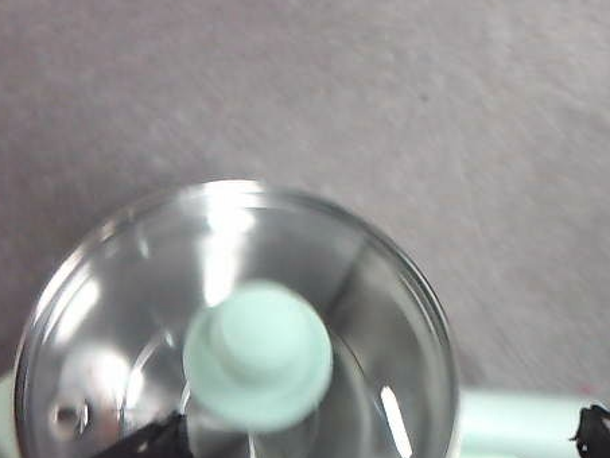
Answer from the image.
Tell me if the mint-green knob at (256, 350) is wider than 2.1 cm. Yes.
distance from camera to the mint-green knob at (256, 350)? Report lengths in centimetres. The mint-green knob at (256, 350) has a depth from the camera of 18.8 cm.
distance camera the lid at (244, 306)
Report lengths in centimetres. Seen from the camera, the lid at (244, 306) lies at a depth of 19.2 cm.
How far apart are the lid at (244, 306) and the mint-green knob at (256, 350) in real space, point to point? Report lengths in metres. Taking depth into account, the lid at (244, 306) and the mint-green knob at (256, 350) are 0.015 m apart.
